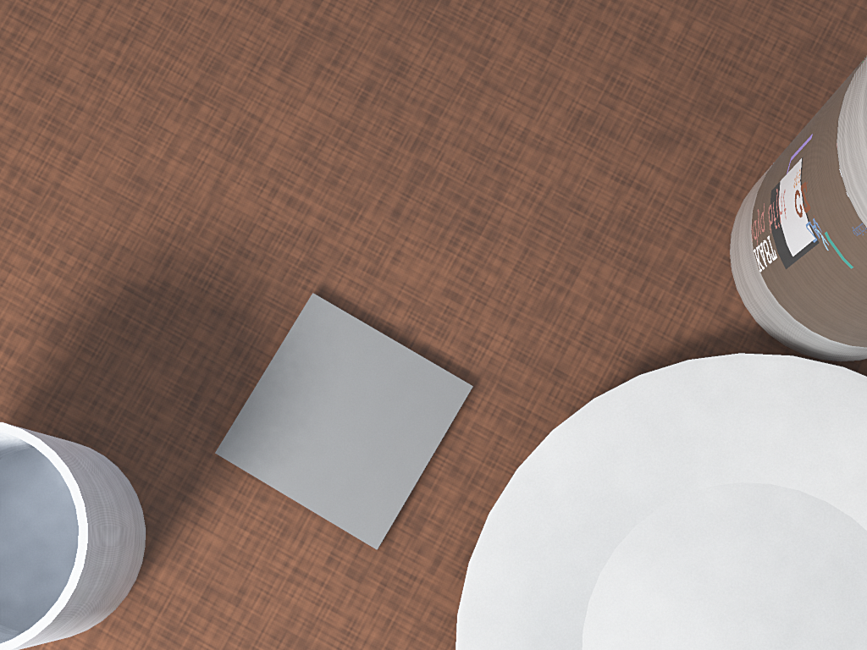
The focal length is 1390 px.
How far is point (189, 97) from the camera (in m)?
0.577
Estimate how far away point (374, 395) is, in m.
0.552
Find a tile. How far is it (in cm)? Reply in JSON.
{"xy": [345, 421], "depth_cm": 55.1}
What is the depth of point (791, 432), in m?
0.543
